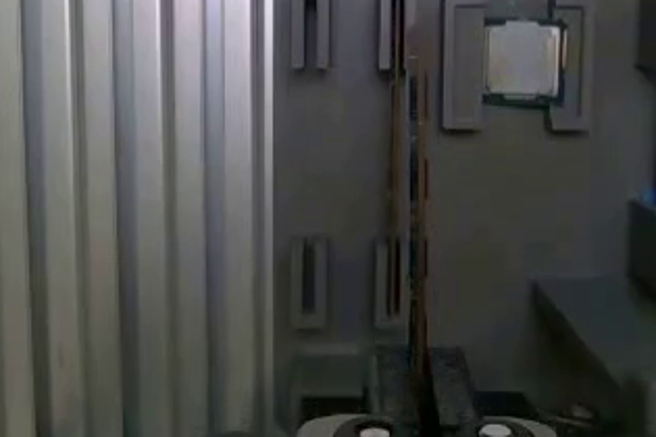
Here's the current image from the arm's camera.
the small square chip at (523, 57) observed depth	35.1 cm
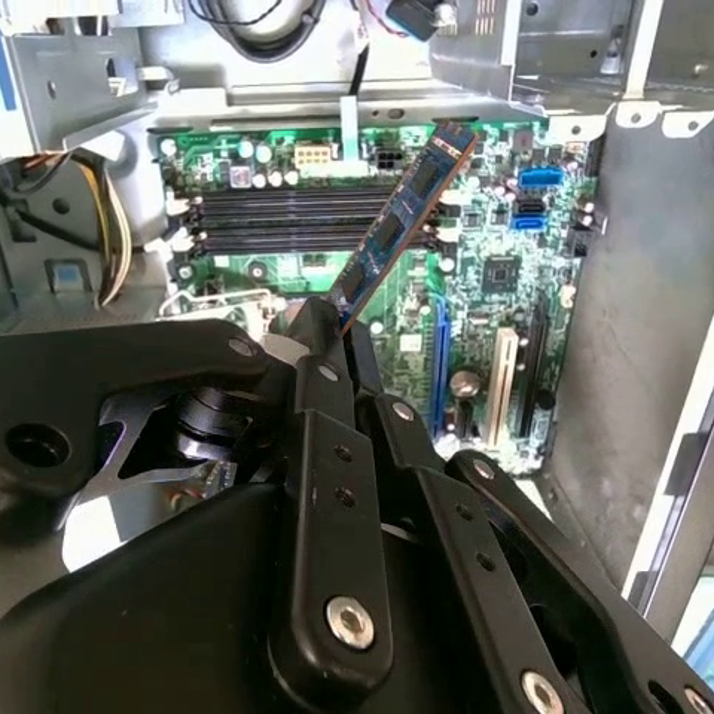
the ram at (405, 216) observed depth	13.8 cm
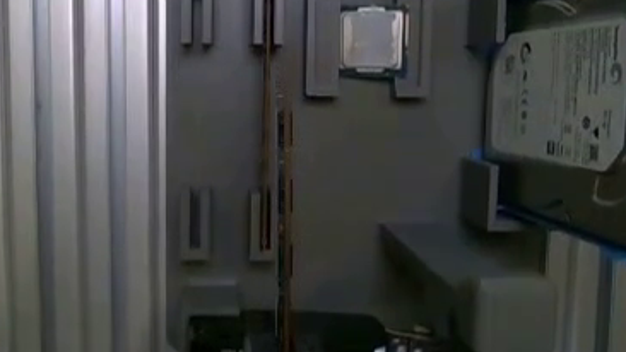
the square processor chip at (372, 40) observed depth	34.9 cm
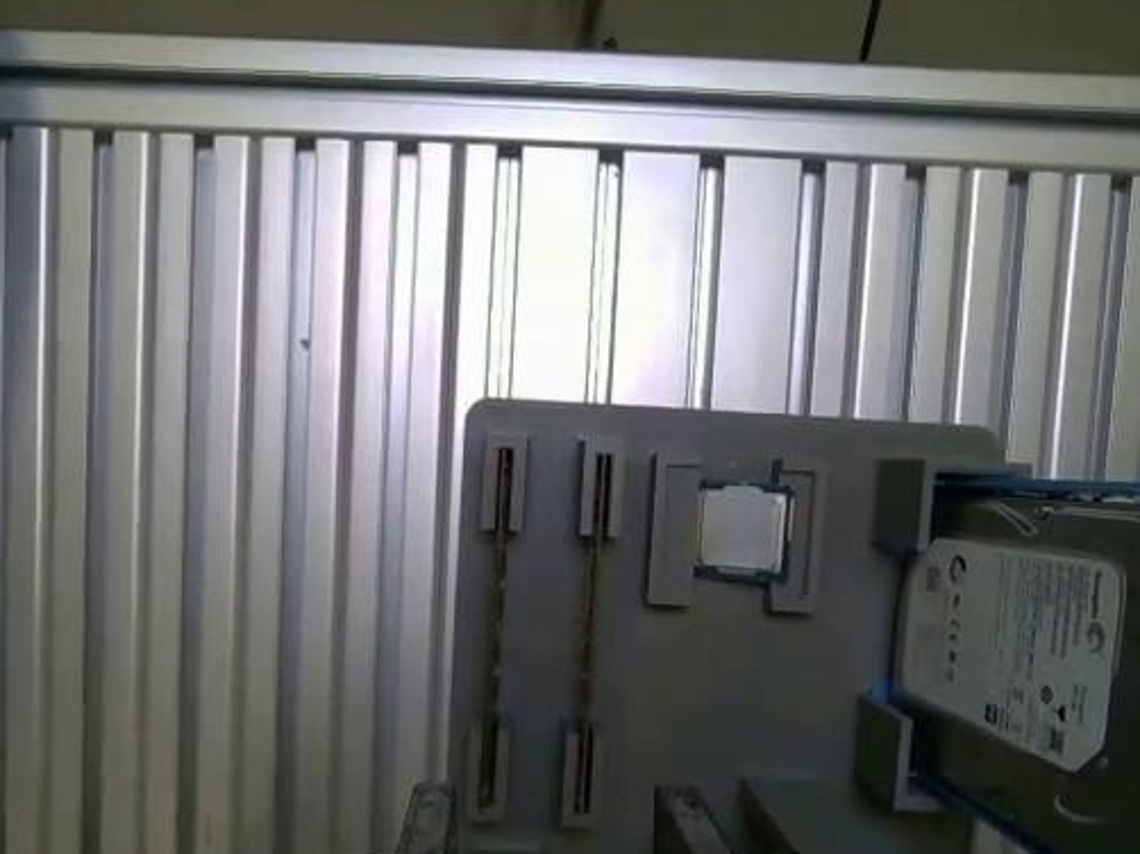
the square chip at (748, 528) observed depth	33.7 cm
